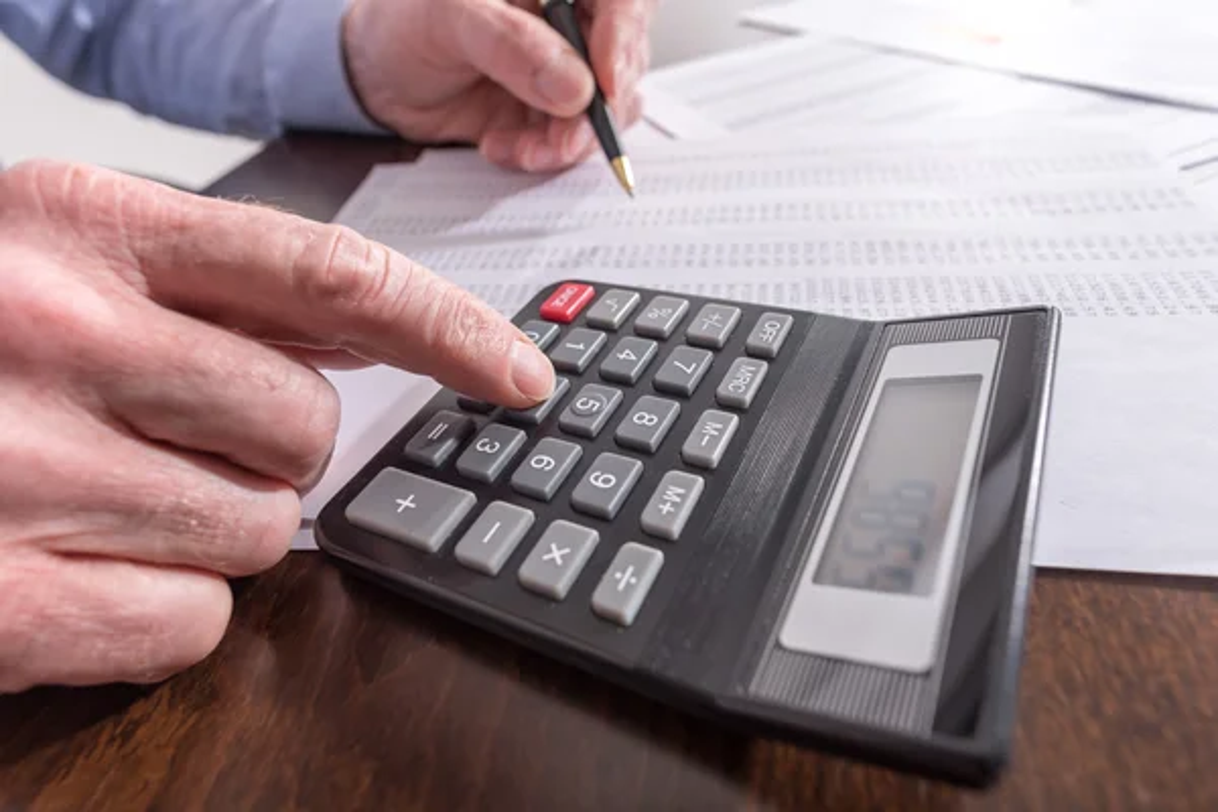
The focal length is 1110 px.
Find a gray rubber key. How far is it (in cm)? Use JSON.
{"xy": [411, 508], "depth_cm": 21.1}
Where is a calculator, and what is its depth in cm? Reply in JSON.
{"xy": [741, 512], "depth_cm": 20.0}
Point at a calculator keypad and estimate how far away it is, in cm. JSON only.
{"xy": [555, 463], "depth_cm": 21.5}
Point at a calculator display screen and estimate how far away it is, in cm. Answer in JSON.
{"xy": [902, 488], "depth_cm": 19.9}
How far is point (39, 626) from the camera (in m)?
0.184
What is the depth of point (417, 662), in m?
0.193
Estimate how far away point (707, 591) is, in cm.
18.6
